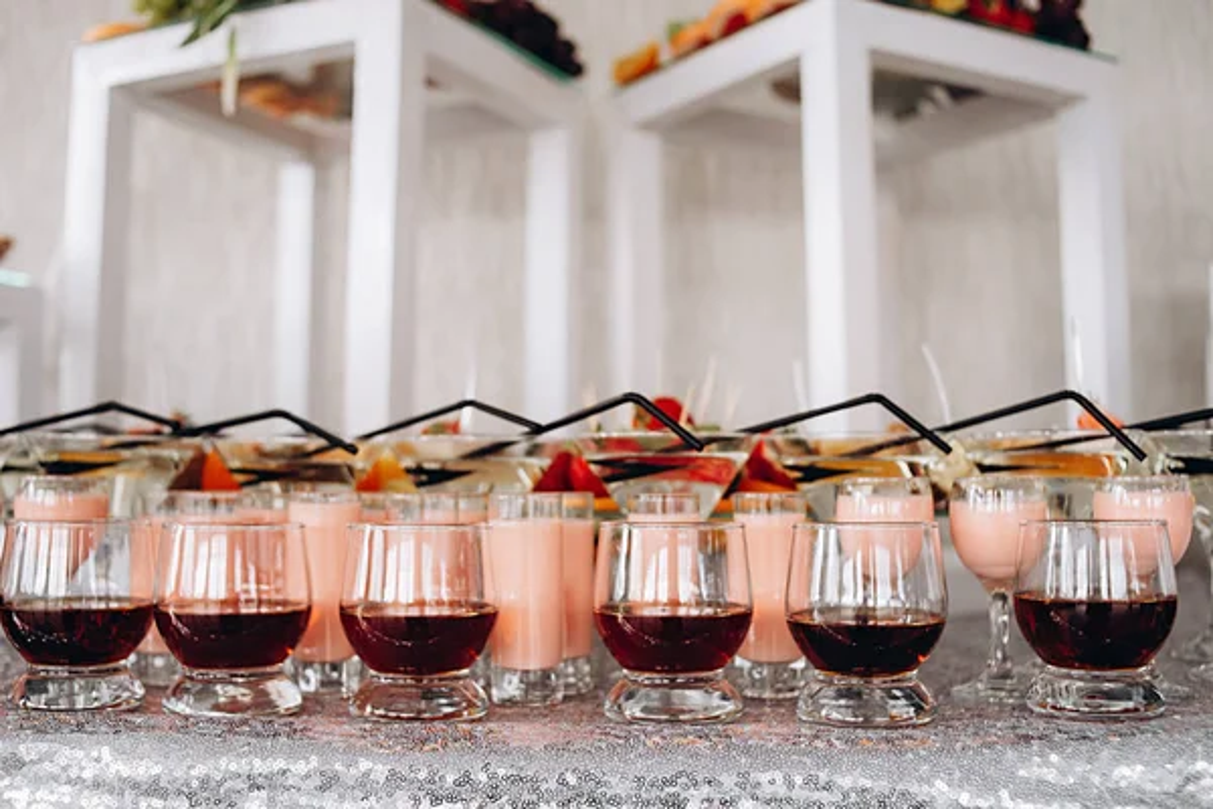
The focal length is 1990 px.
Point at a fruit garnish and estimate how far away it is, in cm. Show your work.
Position in the image: (571, 476)
Edges: (544, 472), (605, 486)
Span in pixels = √((605 - 544)² + (486 - 472)²) = 63 px
Real span ≈ 3.3 cm
Depth = focal length × real span / span in pixels = 1990 × 3.3 / 63 = 104.2 cm
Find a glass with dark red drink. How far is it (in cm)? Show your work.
Position in the image: (866, 619)
Edges: (866, 727), (868, 522)
Span in pixels = √((868 - 866)² + (727 - 522)²) = 205 px
Real span ≈ 9.4 cm
Depth = focal length × real span / span in pixels = 1990 × 9.4 / 205 = 91.2 cm
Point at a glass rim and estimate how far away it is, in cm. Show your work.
Position in the image: (1096, 522)
Edges: (1019, 522), (1165, 522)
Span in pixels = 1165 - 1019 = 146 px
Real span ≈ 6.7 cm
Depth = focal length × real span / span in pixels = 1990 × 6.7 / 146 = 91.3 cm
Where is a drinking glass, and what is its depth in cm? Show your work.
Position in the image: (995, 567)
Edges: (995, 476), (997, 702)
Span in pixels = √((997 - 995)² + (702 - 476)²) = 226 px
Real span ≈ 11.4 cm
Depth = focal length × real span / span in pixels = 1990 × 11.4 / 226 = 100.4 cm
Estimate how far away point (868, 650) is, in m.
0.91
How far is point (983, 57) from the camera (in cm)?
152.8
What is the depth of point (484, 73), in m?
1.57
